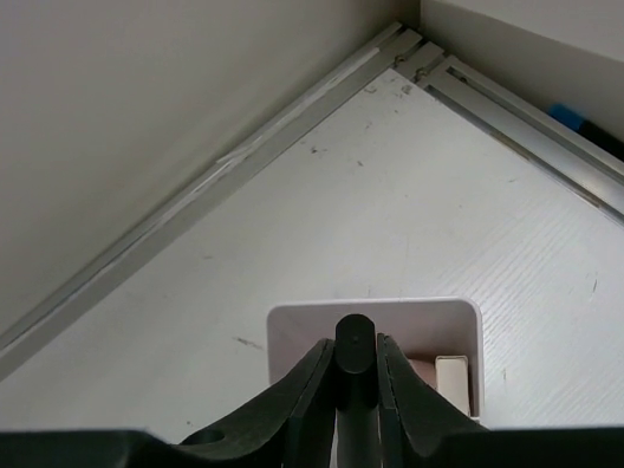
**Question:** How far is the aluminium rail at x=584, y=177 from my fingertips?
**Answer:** Roughly 307 mm

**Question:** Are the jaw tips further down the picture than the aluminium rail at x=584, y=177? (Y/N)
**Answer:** Y

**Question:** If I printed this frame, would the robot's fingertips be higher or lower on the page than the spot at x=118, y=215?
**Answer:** Lower

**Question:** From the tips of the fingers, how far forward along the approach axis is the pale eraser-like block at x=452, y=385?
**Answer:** Roughly 25 mm

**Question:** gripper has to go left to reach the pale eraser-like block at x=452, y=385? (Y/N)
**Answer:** N

